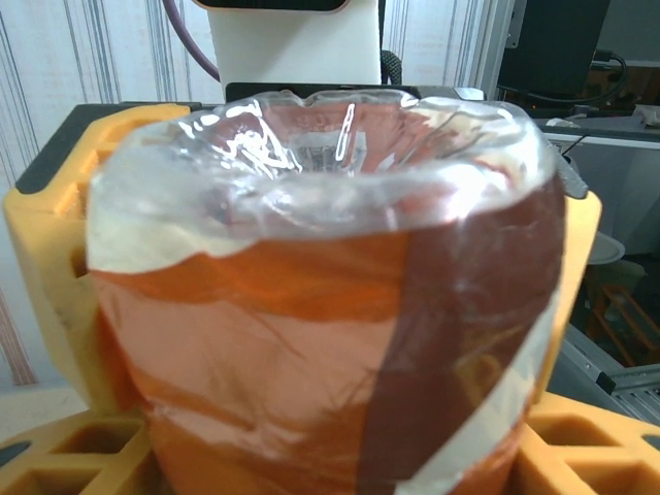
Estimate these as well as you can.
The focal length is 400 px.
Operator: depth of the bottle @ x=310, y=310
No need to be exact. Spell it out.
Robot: Five centimetres
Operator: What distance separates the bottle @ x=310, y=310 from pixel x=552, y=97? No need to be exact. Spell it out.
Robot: Eighty-six centimetres
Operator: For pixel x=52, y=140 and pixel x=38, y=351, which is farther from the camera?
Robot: Pixel x=38, y=351
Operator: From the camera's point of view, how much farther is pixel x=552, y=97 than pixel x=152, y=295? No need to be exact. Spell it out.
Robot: Sixty-nine centimetres
